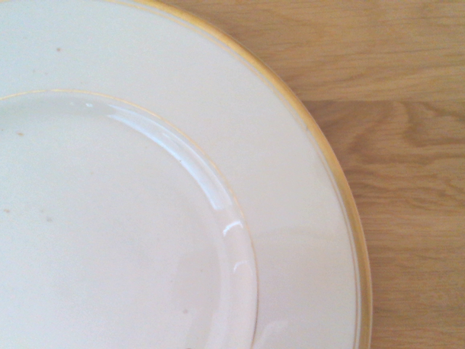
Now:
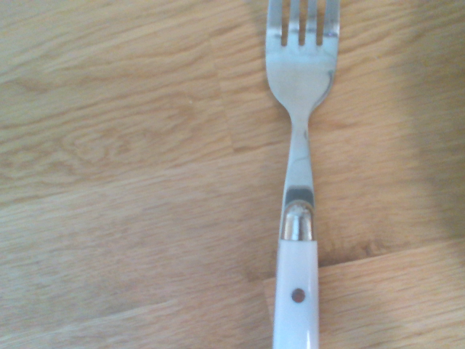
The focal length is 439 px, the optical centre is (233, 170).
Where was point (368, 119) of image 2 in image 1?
out of view
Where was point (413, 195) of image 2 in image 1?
out of view
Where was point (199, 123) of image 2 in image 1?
out of view
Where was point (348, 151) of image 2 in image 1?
out of view
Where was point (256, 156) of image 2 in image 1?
out of view
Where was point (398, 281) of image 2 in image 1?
out of view
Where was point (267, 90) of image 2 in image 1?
out of view
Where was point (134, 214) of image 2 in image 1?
out of view
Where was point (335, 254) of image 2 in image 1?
out of view
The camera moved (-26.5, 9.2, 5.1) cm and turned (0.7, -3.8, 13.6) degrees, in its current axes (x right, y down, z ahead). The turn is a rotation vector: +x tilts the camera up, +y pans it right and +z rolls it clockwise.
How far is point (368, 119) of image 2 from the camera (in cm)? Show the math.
In image 1: out of view, so can't triangulate
Estimated depth ≈ 16.7 cm
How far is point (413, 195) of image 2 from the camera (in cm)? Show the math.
In image 1: out of view, so can't triangulate
Estimated depth ≈ 16.4 cm
